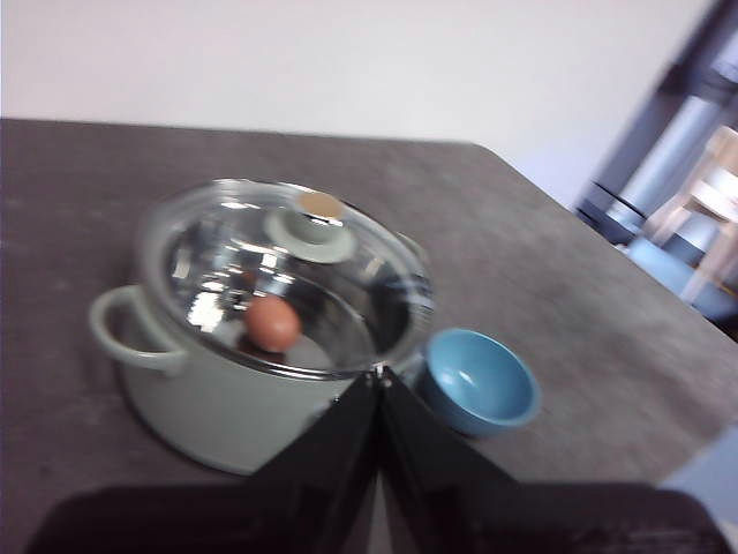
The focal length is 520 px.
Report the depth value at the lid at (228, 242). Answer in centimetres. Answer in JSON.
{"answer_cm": 47.7}
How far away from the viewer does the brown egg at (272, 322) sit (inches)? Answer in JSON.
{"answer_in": 18.4}
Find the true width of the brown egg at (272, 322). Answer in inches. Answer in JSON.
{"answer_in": 2.0}
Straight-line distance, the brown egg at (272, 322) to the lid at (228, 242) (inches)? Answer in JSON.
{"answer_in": 3.3}
